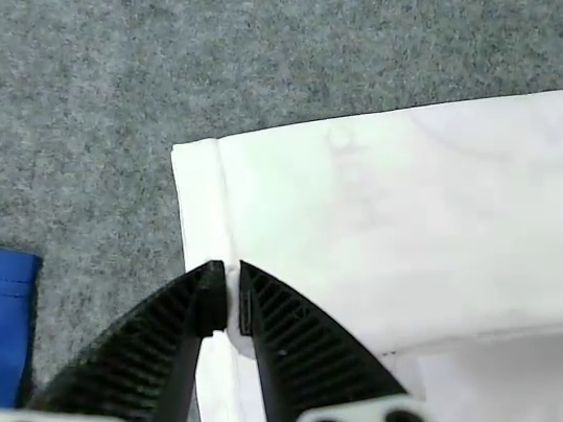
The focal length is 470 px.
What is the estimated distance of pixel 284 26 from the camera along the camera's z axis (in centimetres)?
21.1

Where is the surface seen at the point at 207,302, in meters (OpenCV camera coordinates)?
(-0.018, 0.022, 0.114)

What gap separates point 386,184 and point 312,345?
103 mm

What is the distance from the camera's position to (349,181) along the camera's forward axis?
0.185m

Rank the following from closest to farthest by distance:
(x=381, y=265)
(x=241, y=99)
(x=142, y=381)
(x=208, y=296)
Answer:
(x=142, y=381)
(x=208, y=296)
(x=381, y=265)
(x=241, y=99)

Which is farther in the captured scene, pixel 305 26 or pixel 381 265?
pixel 305 26

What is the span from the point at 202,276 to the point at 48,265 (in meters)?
0.114

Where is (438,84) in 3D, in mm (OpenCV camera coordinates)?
(68, -56, 213)

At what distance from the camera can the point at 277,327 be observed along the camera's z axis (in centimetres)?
10.3

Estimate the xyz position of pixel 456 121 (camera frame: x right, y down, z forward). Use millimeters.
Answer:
(68, -35, 191)

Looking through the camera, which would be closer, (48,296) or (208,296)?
(208,296)

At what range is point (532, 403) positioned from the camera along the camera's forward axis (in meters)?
0.181

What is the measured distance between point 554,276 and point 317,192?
90 millimetres

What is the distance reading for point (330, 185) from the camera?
7.27 inches

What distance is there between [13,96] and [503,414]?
0.769 feet

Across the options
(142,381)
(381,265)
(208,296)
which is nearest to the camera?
(142,381)

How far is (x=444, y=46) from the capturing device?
0.698 ft

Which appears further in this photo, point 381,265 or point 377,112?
point 377,112

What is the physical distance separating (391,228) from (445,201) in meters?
0.023

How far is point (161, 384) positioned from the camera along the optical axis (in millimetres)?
85

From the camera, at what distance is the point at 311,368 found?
0.297 ft

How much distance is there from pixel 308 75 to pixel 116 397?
0.537 ft

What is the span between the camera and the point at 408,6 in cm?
21.3
